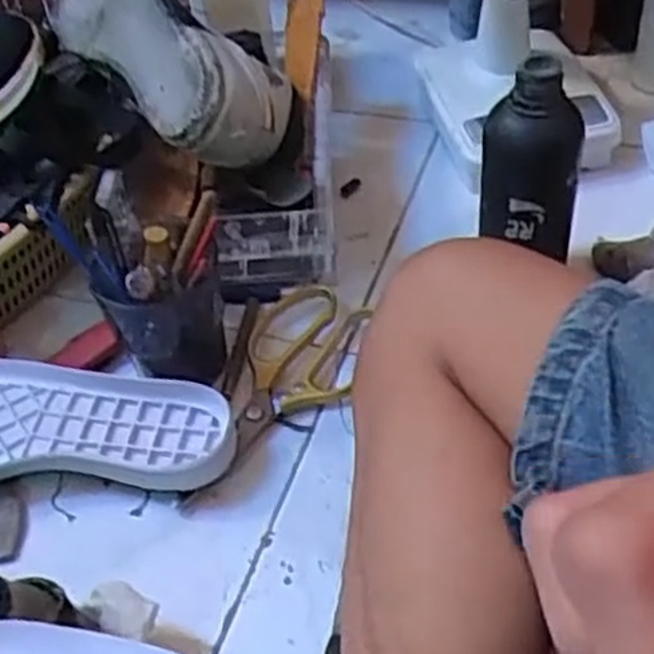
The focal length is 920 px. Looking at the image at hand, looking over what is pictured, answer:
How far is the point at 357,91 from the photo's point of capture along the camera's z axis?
88.8 centimetres

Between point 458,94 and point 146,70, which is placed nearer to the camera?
point 146,70

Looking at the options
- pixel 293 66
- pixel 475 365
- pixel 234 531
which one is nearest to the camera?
pixel 475 365

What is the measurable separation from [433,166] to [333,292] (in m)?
0.144

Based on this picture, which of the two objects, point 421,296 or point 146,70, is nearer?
point 421,296

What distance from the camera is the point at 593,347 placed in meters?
0.451

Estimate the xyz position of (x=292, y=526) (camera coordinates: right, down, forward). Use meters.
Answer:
(-0.022, 0.126, 0.581)

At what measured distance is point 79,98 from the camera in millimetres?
708

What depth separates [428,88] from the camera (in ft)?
2.801

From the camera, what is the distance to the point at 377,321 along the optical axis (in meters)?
0.524

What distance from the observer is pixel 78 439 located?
61.4 cm

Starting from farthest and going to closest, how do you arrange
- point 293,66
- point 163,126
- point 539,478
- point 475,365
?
1. point 293,66
2. point 163,126
3. point 475,365
4. point 539,478

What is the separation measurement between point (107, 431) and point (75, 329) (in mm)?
115

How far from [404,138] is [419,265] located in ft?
1.189

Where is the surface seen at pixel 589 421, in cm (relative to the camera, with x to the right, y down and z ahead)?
(12.5, 4.5, 43.7)

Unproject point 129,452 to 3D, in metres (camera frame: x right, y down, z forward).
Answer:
(-0.130, 0.083, 0.602)

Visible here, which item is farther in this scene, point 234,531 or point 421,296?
point 234,531

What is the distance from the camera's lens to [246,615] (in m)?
0.544

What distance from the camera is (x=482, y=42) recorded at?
830mm

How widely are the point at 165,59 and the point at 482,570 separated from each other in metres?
0.422

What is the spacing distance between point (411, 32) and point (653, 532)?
0.911 metres

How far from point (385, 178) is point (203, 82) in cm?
23.5

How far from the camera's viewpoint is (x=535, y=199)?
628mm
